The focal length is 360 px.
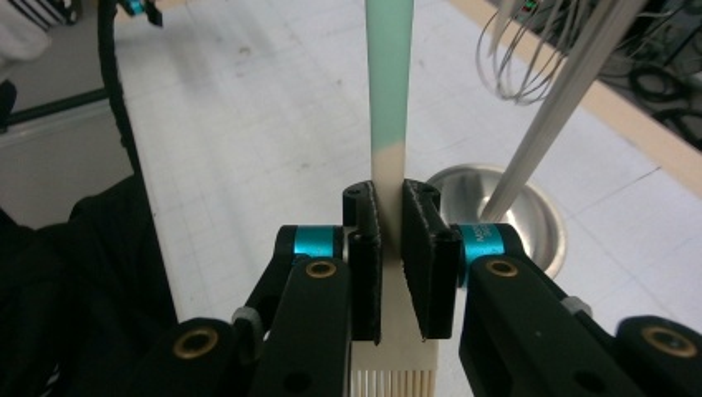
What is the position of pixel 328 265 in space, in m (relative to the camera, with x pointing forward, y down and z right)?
(0.070, 0.013, -0.004)

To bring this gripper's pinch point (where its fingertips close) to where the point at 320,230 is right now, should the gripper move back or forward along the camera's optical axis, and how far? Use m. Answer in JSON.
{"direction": "back", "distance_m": 0.025}

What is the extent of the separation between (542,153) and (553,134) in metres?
0.020

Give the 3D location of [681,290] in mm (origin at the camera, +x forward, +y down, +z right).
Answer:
(312, 81, 288)

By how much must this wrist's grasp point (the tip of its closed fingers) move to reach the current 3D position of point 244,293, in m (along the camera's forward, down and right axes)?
(0.205, 0.078, -0.103)

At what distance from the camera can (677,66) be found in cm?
145.6

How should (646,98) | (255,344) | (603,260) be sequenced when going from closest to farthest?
(255,344) → (603,260) → (646,98)

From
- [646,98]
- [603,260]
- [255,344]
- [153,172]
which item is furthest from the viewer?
[646,98]

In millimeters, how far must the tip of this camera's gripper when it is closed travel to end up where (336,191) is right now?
267

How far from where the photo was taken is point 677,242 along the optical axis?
33.8cm

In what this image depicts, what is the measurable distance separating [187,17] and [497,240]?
2.117 feet

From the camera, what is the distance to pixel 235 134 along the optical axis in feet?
1.395

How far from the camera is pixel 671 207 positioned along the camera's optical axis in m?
0.359

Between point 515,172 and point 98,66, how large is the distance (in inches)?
70.65

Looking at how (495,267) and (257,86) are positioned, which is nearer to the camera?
(495,267)

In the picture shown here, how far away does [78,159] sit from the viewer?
1.244 m

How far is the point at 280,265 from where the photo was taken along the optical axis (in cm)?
8.0

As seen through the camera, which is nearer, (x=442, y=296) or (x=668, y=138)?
(x=442, y=296)

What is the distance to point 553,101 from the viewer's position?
219 mm

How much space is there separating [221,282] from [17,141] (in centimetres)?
148.2

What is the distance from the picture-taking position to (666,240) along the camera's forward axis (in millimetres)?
339

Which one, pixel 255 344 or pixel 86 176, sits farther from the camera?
pixel 86 176

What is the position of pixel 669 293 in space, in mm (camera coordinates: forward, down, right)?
(311, 84, 277)

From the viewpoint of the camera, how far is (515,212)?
351 mm

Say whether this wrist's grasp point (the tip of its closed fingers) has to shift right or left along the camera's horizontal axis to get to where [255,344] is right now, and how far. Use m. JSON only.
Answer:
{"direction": "left", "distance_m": 0.026}

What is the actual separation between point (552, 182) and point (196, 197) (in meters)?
0.375

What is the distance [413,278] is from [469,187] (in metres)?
0.303
